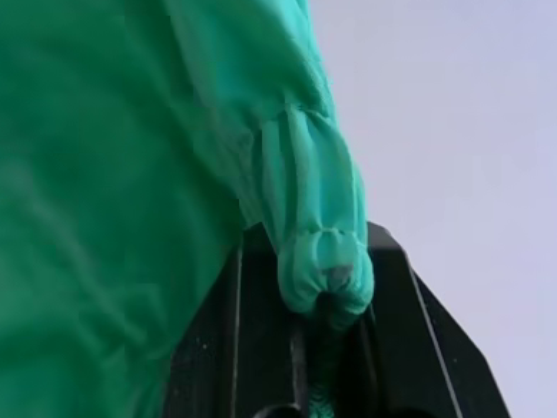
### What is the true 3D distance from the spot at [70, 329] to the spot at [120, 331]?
1.4 cm.

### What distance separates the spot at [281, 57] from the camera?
7.5 cm.

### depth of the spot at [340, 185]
7.0 cm.

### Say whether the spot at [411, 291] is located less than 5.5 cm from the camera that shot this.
No.

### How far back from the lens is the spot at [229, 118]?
7.8 cm.

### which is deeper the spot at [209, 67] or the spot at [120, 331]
The spot at [120, 331].

